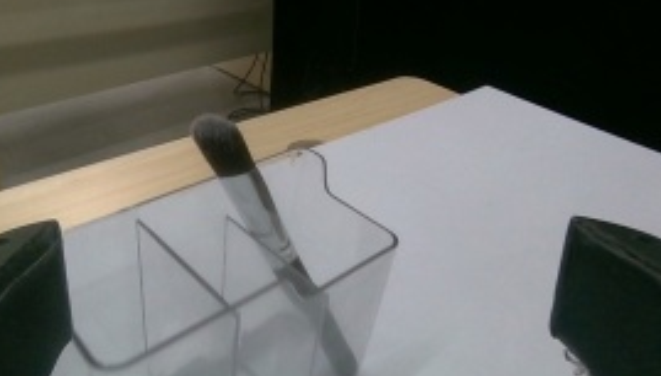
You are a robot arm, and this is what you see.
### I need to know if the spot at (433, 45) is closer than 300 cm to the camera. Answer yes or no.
yes

